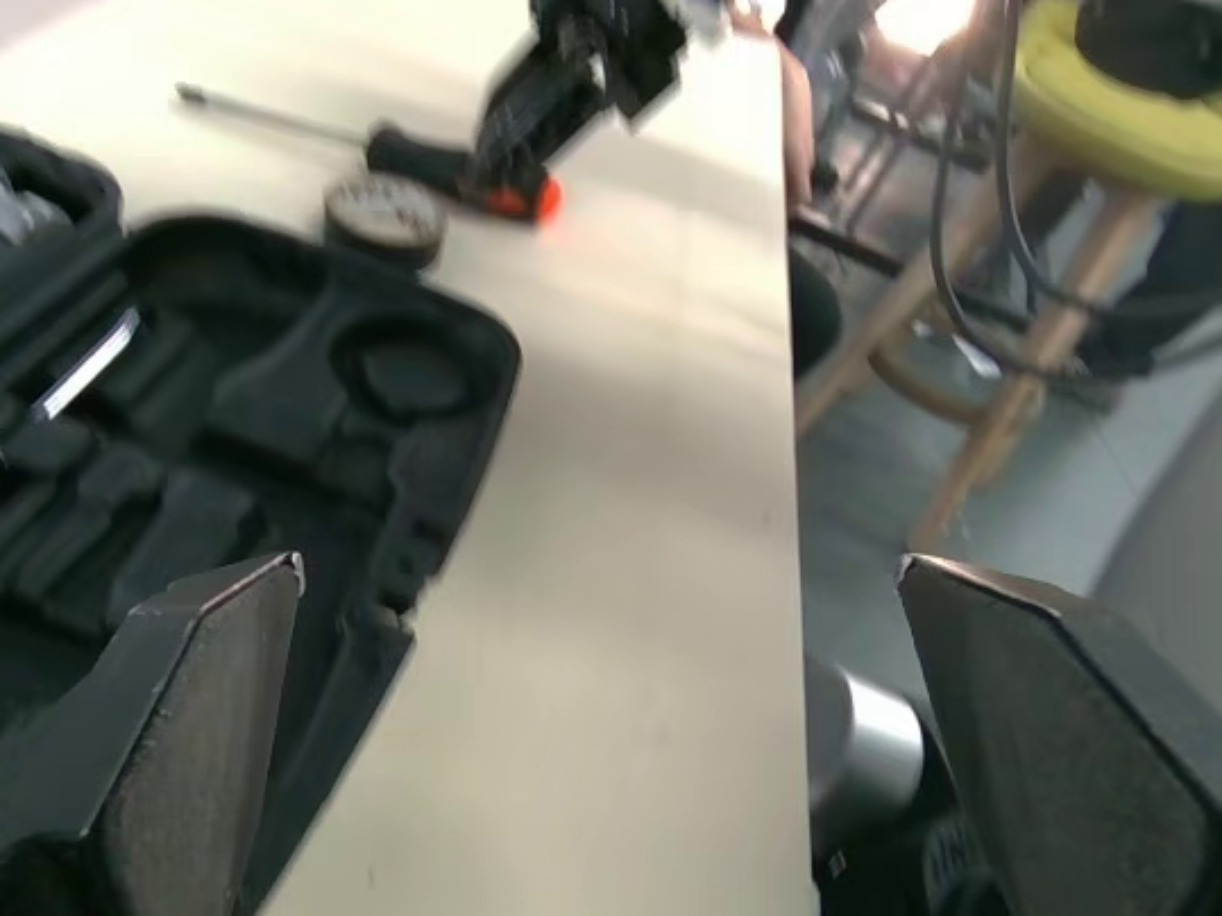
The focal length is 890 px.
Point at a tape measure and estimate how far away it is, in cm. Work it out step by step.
Pixel: (386, 218)
Opposite edges: (324, 198), (445, 236)
Apparent size = √((445 - 324)² + (236 - 198)²) = 127 px
Real size ≈ 4.7 cm
Distance = focal length · real size / apparent size = 890 · 4.7 / 127 = 32.9 cm
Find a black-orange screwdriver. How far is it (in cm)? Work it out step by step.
Pixel: (391, 153)
Opposite edges: (177, 94), (558, 204)
Apparent size = √((558 - 177)² + (204 - 94)²) = 397 px
Real size ≈ 16.9 cm
Distance = focal length · real size / apparent size = 890 · 16.9 / 397 = 37.9 cm
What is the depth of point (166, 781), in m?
0.07
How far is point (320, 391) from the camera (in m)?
0.26
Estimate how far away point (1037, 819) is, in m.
0.08
